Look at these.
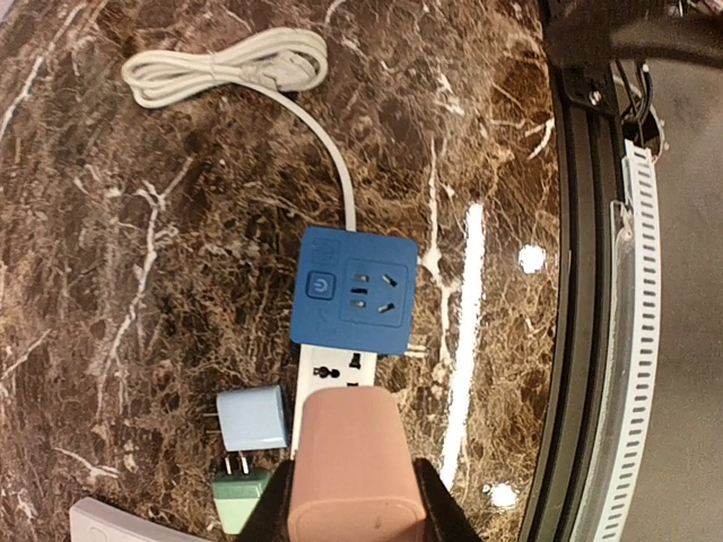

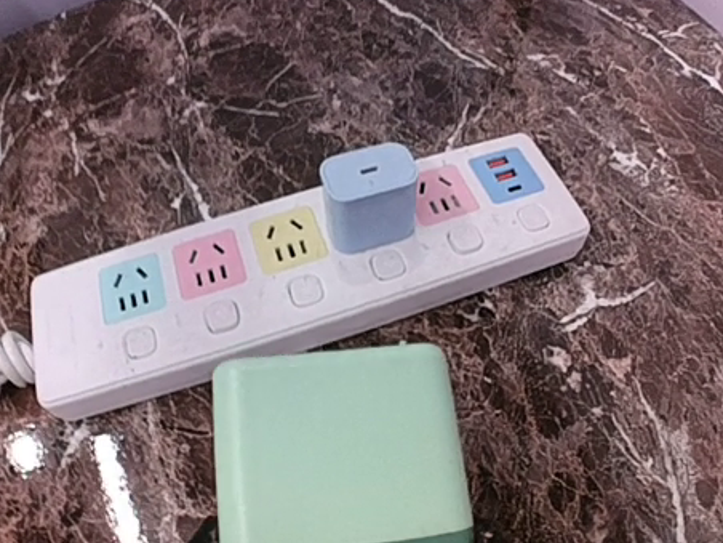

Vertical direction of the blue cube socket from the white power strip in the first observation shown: up
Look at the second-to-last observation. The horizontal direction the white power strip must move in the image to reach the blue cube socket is right.
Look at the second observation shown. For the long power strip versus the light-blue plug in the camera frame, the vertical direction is down.
